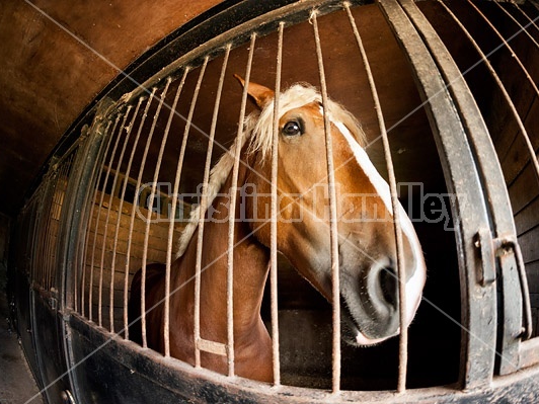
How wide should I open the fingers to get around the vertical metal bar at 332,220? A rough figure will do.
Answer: 14 millimeters.
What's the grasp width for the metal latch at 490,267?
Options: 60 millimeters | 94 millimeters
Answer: 94 millimeters
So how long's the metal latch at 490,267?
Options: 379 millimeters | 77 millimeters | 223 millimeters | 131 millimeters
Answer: 223 millimeters
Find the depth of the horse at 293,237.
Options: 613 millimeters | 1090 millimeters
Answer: 1090 millimeters
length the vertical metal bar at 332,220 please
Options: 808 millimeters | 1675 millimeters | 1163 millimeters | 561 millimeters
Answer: 808 millimeters
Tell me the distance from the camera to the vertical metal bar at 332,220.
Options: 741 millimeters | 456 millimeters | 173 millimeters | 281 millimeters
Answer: 741 millimeters
